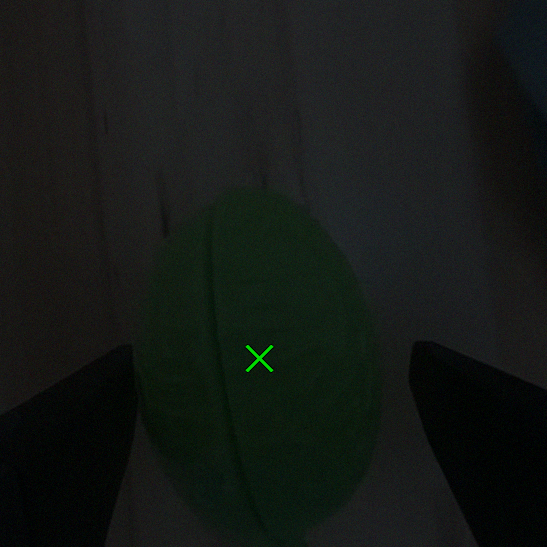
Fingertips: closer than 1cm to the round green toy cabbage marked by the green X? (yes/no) No.
